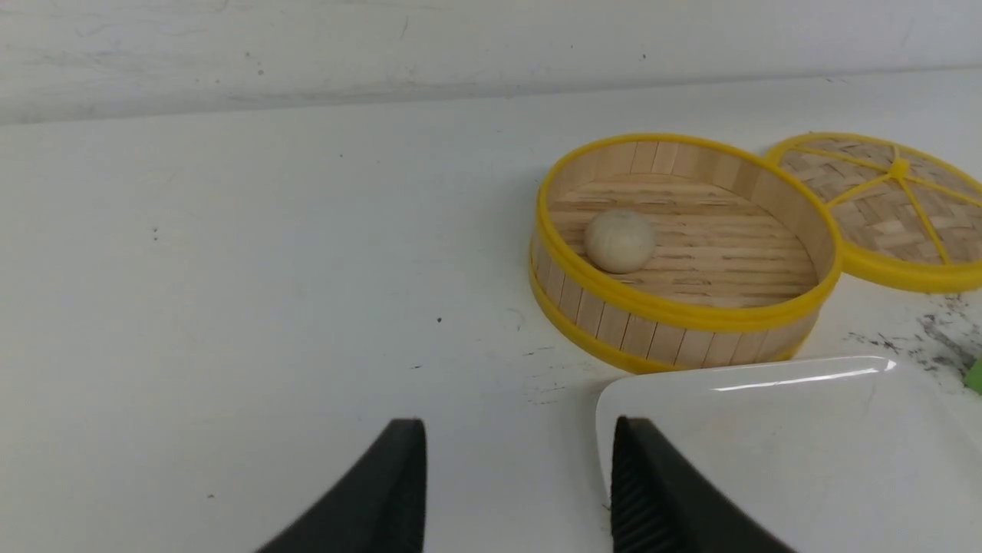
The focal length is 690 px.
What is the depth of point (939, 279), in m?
0.563
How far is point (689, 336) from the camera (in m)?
0.452
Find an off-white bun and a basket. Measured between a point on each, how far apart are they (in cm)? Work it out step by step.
Off-white bun: at (618, 243), depth: about 50.4 cm
Basket: at (642, 331), depth: about 46.1 cm
Difference in the image plane: about 6.2 cm
Depth difference = 50.4 - 46.1 = 4.3 cm
Total distance = sqrt(difference in the image plane^2 + depth difference^2) = sqrt(6.2^2 + 4.3^2) = 7.5 cm
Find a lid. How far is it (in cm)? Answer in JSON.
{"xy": [901, 200], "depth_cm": 60.6}
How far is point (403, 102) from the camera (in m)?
0.739
